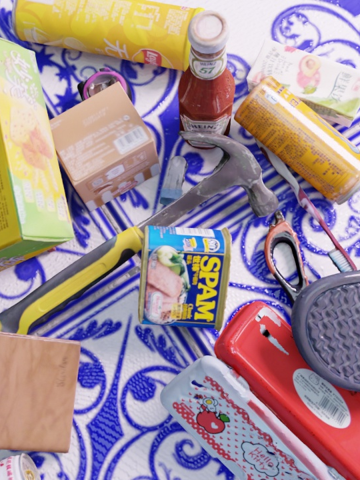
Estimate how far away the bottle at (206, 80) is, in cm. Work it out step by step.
Opposite edges: (214, 11), (201, 132)
True size ~ 11.8 cm
Size in the image = sqrt((214 - 201)**2 + (132 - 11)**2) = 122 px
Focal length ~ 610 px
Depth = focal length * true size / size in the image = 610 * 11.8 / 122 = 59.0 cm
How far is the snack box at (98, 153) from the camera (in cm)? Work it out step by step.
Opposite edges: (78, 103), (128, 190)
True size ~ 10.8 cm
Size in the image = sqrt((128 - 78)**2 + (190 - 103)**2) = 100 px
Depth = focal length * true size / size in the image = 610 * 10.8 / 100 = 65.9 cm
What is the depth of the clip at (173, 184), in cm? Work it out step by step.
Opposite edges: (178, 155), (164, 206)
True size ~ 5.8 cm
Size in the image = sqrt((178 - 164)**2 + (206 - 155)**2) = 53 px
Depth = focal length * true size / size in the image = 610 * 5.8 / 53 = 66.8 cm
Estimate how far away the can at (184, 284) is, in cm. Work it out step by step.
Opposite edges: (184, 227), (184, 326)
True size ~ 9.9 cm
Size in the image = 326 - 227 = 99 px
Depth = focal length * true size / size in the image = 610 * 9.9 / 99 = 61.0 cm
